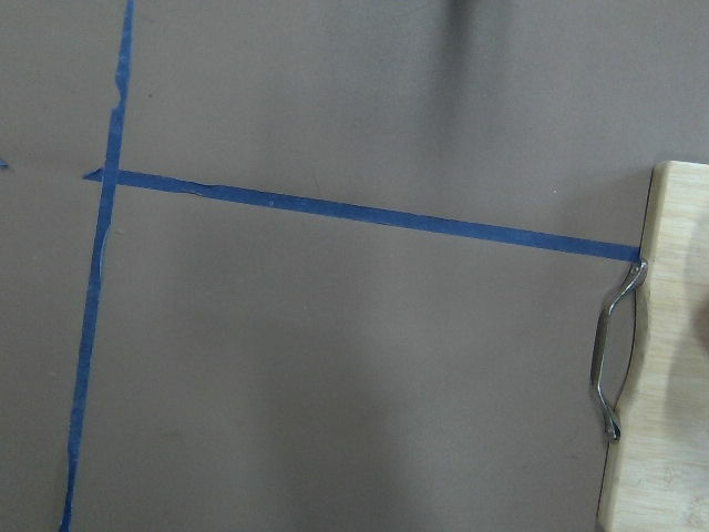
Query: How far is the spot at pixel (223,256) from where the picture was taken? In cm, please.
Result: approximately 34.8 cm
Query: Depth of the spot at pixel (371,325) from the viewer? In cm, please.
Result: approximately 34.3 cm
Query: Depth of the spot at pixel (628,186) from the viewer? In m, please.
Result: approximately 0.329 m
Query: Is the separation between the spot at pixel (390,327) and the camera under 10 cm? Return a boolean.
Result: false
